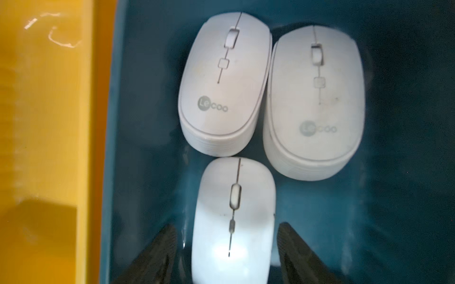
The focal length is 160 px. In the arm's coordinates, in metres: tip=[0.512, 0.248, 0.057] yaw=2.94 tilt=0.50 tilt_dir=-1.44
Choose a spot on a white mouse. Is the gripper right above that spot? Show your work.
White mouse: pixel (234, 218)
Where the gripper would land: (230, 222)
Error right in the image ≈ 0.003 m
Error up in the image ≈ 0.003 m
Image right, in the arm's axes = (cos(yaw), sin(yaw)) = (cos(2.94), sin(2.94)) = (-0.980, 0.200)
Image up, in the arm's axes = (-sin(yaw), cos(yaw)) = (-0.200, -0.980)
Move = error right * image right + error up * image up = 0.003 * (-0.980, 0.200) + 0.003 * (-0.200, -0.980) = (-0.004, -0.002) m
Target = tip + move = (0.512, 0.248) + (-0.004, -0.002) = (0.508, 0.246) m
Length of the move = sqrt((-0.004)^2 + (-0.002)^2) = 0.004 m
Lined up (within 0.02 m)? 0.004 < 0.02, so yes
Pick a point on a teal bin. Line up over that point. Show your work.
Teal bin: pixel (373, 218)
Where the gripper would land: (230, 222)
Error right in the image ≈ 0.095 m
Error up in the image ≈ 0.003 m
Image right, in the arm's axes = (cos(yaw), sin(yaw)) = (cos(2.94), sin(2.94)) = (-0.980, 0.200)
Image up, in the arm's axes = (-sin(yaw), cos(yaw)) = (-0.200, -0.980)
Move = error right * image right + error up * image up = 0.095 * (-0.980, 0.200) + 0.003 * (-0.200, -0.980) = (-0.094, 0.016) m
Target = tip + move = (0.512, 0.248) + (-0.094, 0.016) = (0.418, 0.264) m
Length of the move = sqrt((-0.094)^2 + 0.016^2) = 0.095 m
Lined up to begin with (within 0.02 m)? 0.095 >= 0.02, so no
